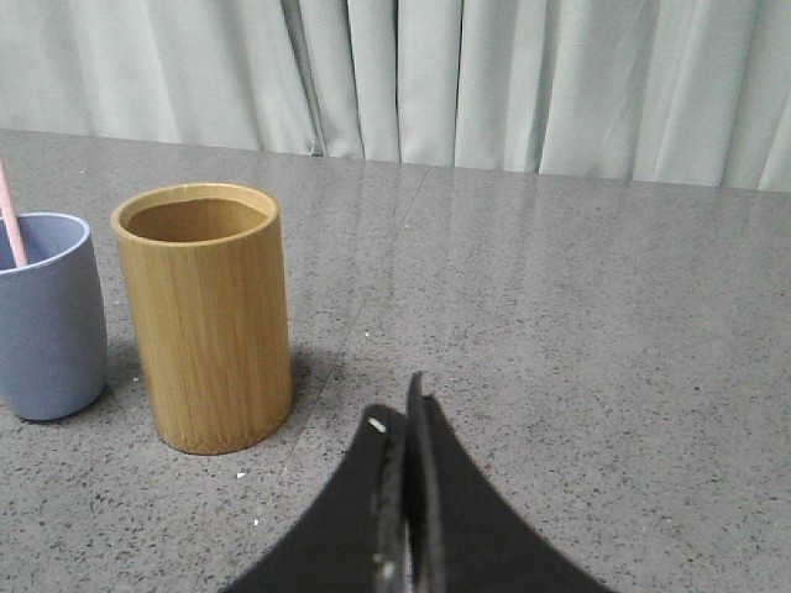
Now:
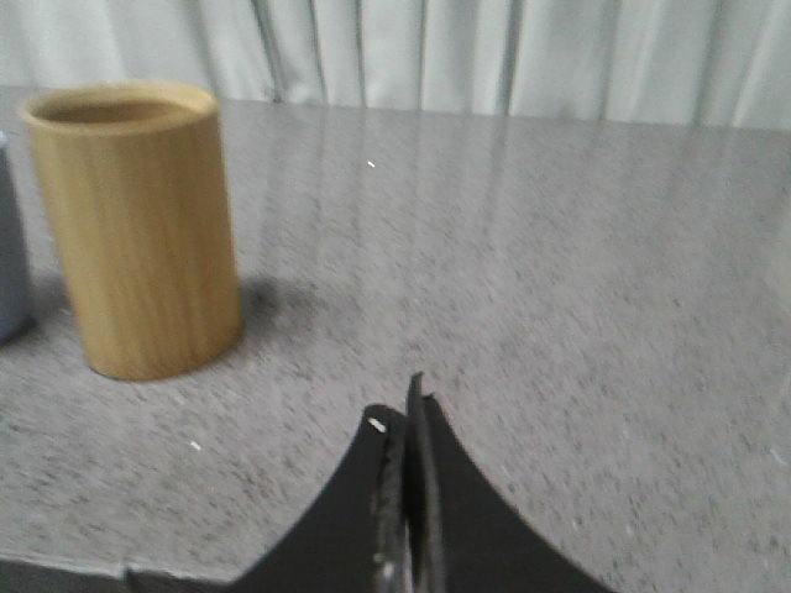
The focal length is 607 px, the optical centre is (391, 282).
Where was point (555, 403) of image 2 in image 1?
[579, 491]
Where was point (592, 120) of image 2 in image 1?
[620, 180]
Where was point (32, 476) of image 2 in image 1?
[118, 547]
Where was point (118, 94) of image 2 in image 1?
[193, 199]
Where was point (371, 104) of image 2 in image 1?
[406, 160]
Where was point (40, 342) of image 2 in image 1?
[115, 411]
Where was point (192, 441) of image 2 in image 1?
[253, 519]
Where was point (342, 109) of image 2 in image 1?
[379, 164]
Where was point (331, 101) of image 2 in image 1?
[369, 157]
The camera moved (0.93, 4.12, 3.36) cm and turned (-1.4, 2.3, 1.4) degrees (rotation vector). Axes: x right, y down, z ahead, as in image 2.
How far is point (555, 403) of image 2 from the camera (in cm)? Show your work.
In image 1: (579, 491)
Lens distortion: small
Without the rotation = (579, 491) rotated by (1.4, -2.3, -1.4) degrees = (556, 468)
Parallax in y = 468 − 403 = 65 px
Pixels from centre = 468 − 282 = 186 px
Depth = (focal length × move down − pixels from centre × move ahead) / parallax = (607 × 4.12 − 186 × 3.36) / 65 = (2500.84 − 624.96) / 65 = 1875.88 / 65 = 28.9 cm
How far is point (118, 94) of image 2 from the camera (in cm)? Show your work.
In image 1: (193, 199)
Lens distortion: small
Without the rotation = (193, 199) rotated by (1.4, -2.3, -1.4) degrees = (163, 188)
Parallax in y = 188 − 94 = 94 px
Pixels from centre = 188 − 282 = -94 px
Depth = (focal length × move down − pixels from centre × move ahead) / parallax = (607 × 4.12 − (-94) × 3.36) / 94 = (2500.84 − (-315.84)) / 94 = 2816.68 / 94 = 30.0 cm
